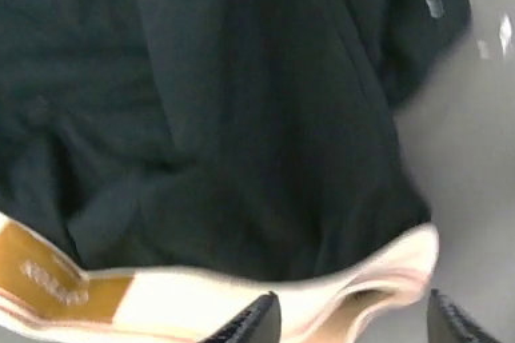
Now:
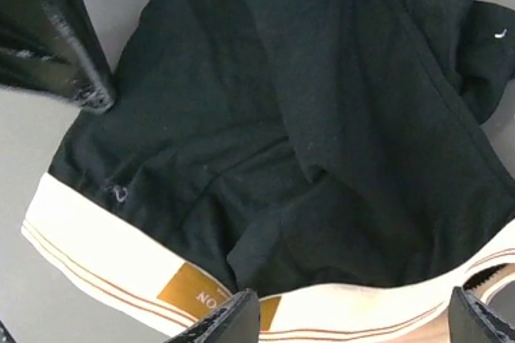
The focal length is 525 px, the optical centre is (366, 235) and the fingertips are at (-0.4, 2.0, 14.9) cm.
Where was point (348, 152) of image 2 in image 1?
[234, 128]
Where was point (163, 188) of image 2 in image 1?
out of view
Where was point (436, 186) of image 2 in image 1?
[334, 176]
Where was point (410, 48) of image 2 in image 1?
[322, 3]
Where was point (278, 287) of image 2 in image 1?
[129, 262]
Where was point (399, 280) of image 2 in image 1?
[279, 275]
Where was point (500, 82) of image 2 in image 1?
[424, 63]
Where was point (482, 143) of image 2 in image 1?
[391, 135]
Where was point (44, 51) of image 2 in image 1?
out of view
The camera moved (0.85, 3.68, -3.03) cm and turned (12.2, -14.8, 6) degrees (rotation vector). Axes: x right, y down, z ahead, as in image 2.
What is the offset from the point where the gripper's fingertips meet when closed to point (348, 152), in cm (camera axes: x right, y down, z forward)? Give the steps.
Match in image 1: (234, 128)
Lens distortion: small
Without the rotation = (234, 128) rotated by (-12.2, 14.8, -6) degrees = (369, 250)
Disparity in y = 250 − 152 = 98 px
Pixels from centre = 250 − 235 = 15 px
Depth = (focal length × move down − pixels from centre × move ahead) / disparity = (525 × 3.68 − 15 × (-3.03)) / 98 = (1932 − (-45.45)) / 98 = 1977.45 / 98 = 20.2 cm
Right of the camera = (x − centre x) × depth / focal length = (348 − 366) × 20.2 / 525 = -0.7 cm
Down from the camera = (y − centre y) × depth / focal length = (152 − 235) × 20.2 / 525 = -3.2 cm
From the fingertips = (right, down, depth) − fingertips = (-0.7, -3.2, 20.2) − (-0.4, 2.0, 14.9) = (-0.3, -5.2, 5.3) cm
If I closed now, would that point be between the fingertips? no
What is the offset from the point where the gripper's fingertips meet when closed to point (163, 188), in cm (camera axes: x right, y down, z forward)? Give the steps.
Match in image 1: out of view, so can't triangulate
Depth ≈ 25.7 cm
Right of the camera = (x − centre x) × depth / focal length = (163 − 366) × 25.7 / 525 = -9.9 cm
Down from the camera = (y − centre y) × depth / focal length = (188 − 235) × 25.7 / 525 = -2.3 cm
From the fingertips = (right, down, depth) − fingertips = (-9.9, -2.3, 25.7) − (-0.4, 2.0, 14.9) = (-9.5, -4.3, 10.8) cm
If I closed now, would that point be between the fingertips? no
